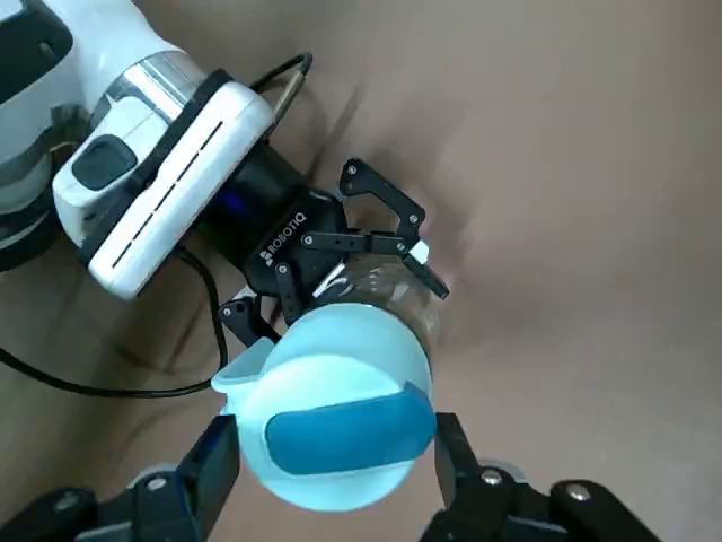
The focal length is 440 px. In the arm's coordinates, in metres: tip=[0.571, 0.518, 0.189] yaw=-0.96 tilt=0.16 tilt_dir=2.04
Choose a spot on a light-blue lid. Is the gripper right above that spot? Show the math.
Light-blue lid: at (337, 378)
Going straight down, the gripper lands at: (338, 426)
Gap right in the image ≈ 0.004 m
Gap up in the image ≈ 0.024 m
Image right, in the arm's axes = (cos(yaw), sin(yaw)) = (cos(-0.96), sin(-0.96)) = (0.574, -0.819)
Image up, in the arm's axes = (-sin(yaw), cos(yaw)) = (0.819, 0.574)
Move = gap right × image right + gap up × image up = 0.004 × (0.574, -0.819) + 0.024 × (0.819, 0.574) = (0.022, 0.011) m
Target = tip + move = (0.571, 0.518) + (0.022, 0.011) = (0.593, 0.529) m
Length of the move = √(0.022² + 0.011²) = 0.025 m
Lined up (within 0.02 m)? 0.025 ≥ 0.02, so no
